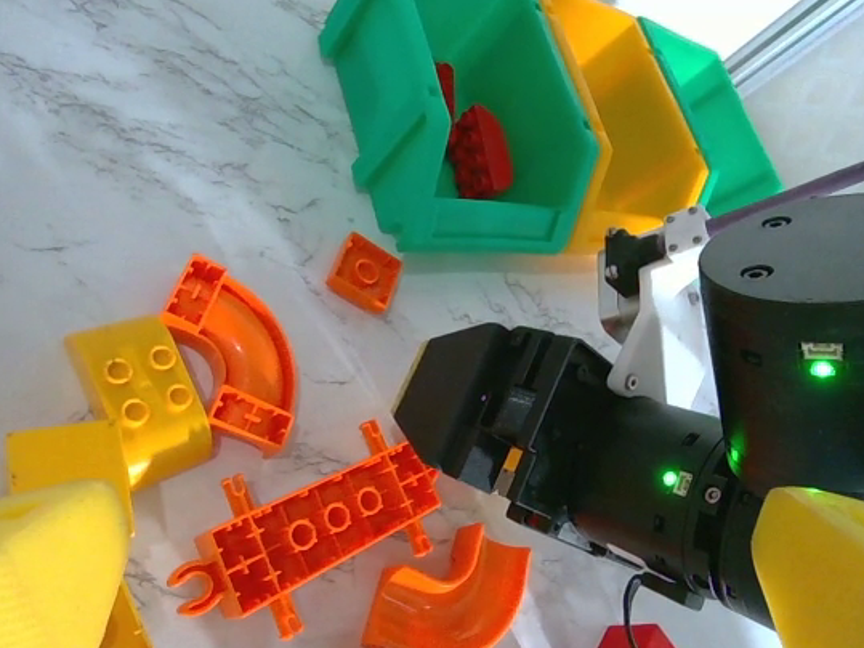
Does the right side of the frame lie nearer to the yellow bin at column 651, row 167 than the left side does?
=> yes
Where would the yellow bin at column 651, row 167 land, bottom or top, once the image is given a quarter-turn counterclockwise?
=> top
